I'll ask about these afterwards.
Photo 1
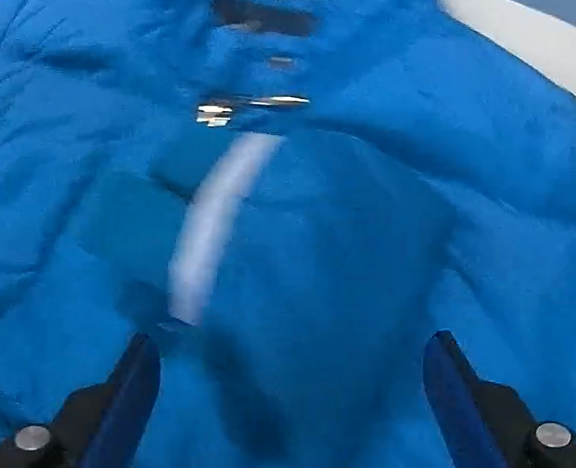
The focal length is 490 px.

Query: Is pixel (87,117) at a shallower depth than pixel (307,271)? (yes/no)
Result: No
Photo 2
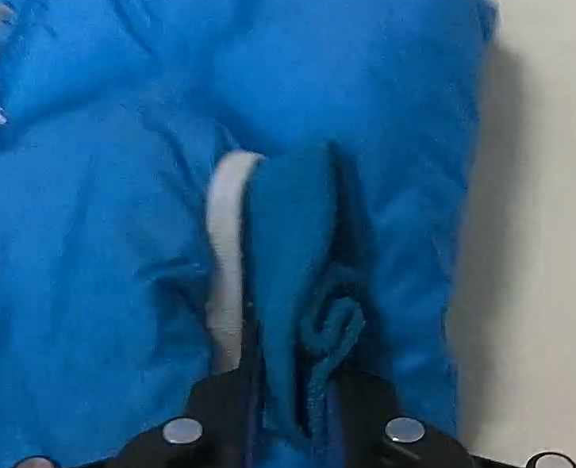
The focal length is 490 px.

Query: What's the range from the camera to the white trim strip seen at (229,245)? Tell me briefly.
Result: Looks like 0.119 m.
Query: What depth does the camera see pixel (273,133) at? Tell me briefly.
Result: Depth: 0.133 m.
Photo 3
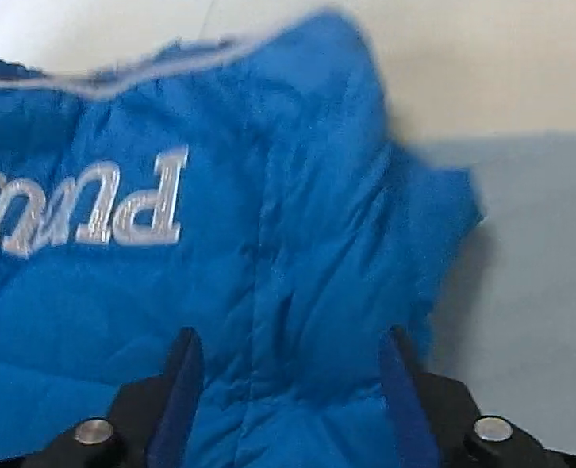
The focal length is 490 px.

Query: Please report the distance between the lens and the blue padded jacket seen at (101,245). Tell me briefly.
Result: 0.249 m, roughly.
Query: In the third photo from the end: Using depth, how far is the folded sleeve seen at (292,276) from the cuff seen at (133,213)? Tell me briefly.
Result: 0.067 m or so.
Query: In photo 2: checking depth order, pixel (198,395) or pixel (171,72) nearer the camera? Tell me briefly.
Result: Pixel (198,395), by the look of it.
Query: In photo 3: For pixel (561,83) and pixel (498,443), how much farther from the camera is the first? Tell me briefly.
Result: By about 0.187 m.
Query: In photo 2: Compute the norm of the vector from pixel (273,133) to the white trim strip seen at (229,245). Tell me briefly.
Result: It comes to 0.035 m.
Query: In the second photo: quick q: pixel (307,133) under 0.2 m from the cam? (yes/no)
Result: Yes
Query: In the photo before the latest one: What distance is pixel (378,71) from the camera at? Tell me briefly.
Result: Approximately 0.117 m.
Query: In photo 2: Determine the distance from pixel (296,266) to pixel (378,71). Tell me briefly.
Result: Just about 0.053 m.
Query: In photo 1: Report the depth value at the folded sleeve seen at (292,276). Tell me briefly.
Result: About 0.174 m from the camera.
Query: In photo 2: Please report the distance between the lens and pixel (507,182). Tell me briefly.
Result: Somewhere near 0.133 m.
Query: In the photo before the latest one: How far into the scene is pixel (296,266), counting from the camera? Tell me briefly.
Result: Estimated at 0.107 m.
